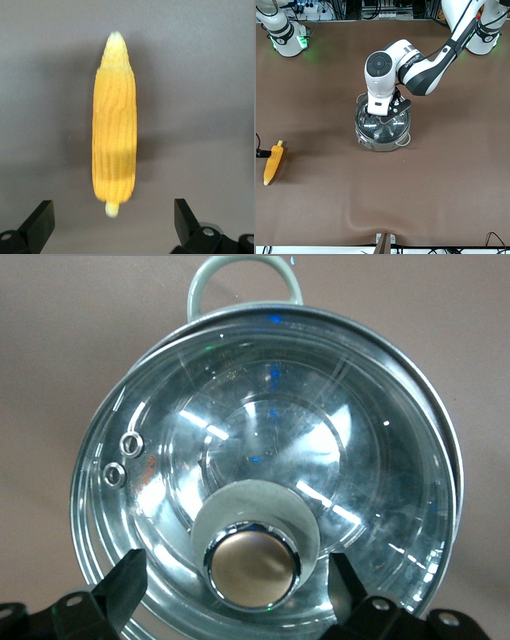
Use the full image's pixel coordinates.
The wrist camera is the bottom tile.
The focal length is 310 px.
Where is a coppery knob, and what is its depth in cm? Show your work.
Position in the image: (254, 564)
Edges: (222, 539), (281, 599)
Size in the image = √((281 - 222)² + (599 - 539)²) = 84 px
Physical size ≈ 3.7 cm
Distance = focal length × physical size / size in the image = 310 × 3.7 / 84 = 13.7 cm
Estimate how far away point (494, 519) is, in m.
0.32
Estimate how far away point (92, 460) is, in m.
0.19
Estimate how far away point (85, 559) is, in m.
0.19
